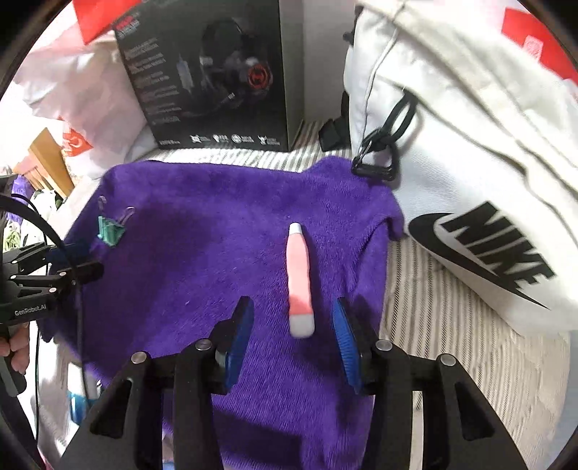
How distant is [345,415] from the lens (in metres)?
0.11

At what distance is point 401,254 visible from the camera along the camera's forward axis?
0.18m

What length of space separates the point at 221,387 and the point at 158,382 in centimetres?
2.6

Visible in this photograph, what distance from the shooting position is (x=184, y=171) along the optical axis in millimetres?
194

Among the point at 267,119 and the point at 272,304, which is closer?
the point at 272,304

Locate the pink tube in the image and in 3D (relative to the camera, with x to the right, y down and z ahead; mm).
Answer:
[299,278], at (4, 23, 153)

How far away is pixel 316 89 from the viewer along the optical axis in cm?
24.5

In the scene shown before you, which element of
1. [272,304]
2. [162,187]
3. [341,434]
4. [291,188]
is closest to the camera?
[341,434]

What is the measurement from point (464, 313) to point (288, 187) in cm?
19.0

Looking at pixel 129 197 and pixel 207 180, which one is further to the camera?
pixel 129 197

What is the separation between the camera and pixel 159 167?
0.20m

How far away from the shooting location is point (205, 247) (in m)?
0.18

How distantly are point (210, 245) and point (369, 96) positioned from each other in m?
0.17

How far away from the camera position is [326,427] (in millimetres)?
107

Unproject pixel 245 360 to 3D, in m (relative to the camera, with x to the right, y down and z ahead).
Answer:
(-0.033, 0.078, 0.135)

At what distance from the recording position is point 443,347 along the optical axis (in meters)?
0.13

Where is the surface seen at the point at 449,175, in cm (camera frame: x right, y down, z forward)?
(9.3, -4.2, 10.4)

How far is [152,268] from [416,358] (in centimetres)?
20.6
